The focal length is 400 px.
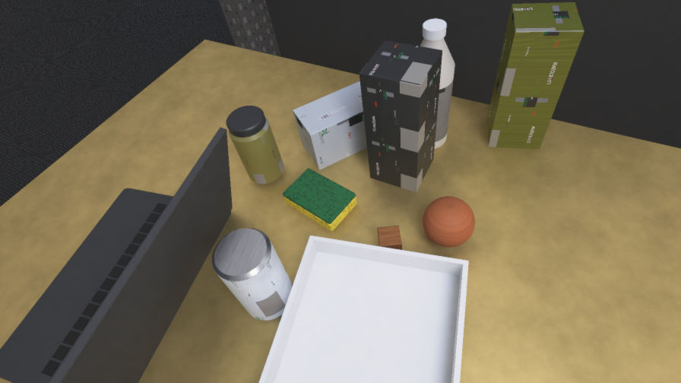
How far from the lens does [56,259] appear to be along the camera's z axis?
1.989 feet

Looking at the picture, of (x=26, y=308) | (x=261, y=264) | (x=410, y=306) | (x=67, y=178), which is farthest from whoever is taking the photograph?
(x=67, y=178)

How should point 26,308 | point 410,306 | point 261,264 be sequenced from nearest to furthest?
point 261,264, point 410,306, point 26,308

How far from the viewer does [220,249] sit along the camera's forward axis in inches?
17.02

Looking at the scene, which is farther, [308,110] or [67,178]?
[67,178]

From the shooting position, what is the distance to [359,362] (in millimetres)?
456

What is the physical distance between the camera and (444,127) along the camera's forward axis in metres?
0.620

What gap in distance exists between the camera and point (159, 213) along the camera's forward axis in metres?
0.621

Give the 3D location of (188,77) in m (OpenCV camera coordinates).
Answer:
(-0.333, -0.251, 0.869)

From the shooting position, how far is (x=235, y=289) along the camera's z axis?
16.88 inches

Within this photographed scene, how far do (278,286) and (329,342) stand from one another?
0.302 ft

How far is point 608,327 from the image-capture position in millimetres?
448

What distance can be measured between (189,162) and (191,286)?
24.7 cm

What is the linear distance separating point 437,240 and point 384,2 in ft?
2.192

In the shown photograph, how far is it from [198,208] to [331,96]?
0.288 metres

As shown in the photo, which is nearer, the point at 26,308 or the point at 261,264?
the point at 261,264

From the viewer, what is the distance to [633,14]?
0.709 metres

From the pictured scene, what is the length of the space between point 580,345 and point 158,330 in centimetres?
48.8

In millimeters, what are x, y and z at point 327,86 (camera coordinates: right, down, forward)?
(-26, -209, 786)

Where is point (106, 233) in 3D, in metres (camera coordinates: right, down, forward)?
(-0.359, 0.065, 0.609)

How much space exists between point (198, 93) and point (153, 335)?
1.719 ft

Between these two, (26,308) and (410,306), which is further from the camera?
(26,308)

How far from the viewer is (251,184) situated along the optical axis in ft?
2.134
